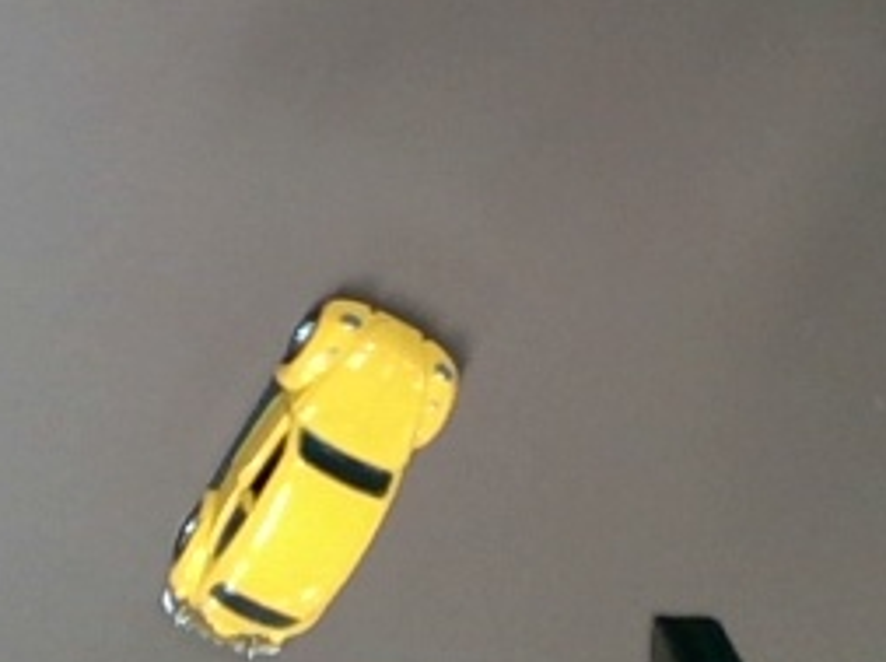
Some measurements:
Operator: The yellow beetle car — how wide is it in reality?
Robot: 0.048 m
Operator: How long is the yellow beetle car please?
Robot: 0.111 m
